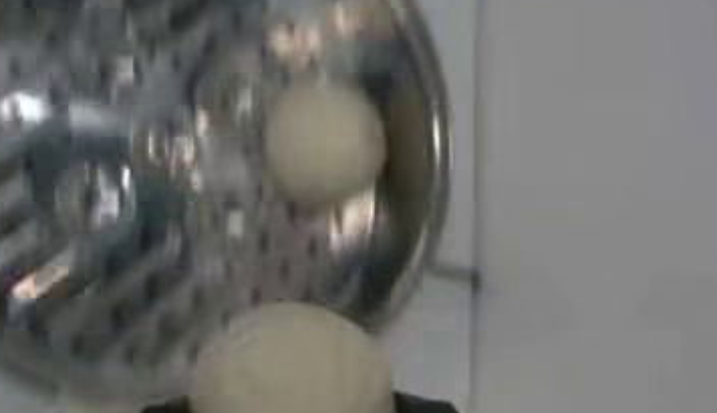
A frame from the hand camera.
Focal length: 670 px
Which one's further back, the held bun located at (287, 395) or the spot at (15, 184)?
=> the spot at (15, 184)
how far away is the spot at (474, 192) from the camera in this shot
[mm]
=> 656 millimetres
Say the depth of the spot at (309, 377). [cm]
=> 22 centimetres
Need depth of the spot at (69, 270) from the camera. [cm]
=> 33 centimetres
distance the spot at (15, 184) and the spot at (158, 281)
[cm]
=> 9 centimetres
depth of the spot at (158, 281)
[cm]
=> 35 centimetres
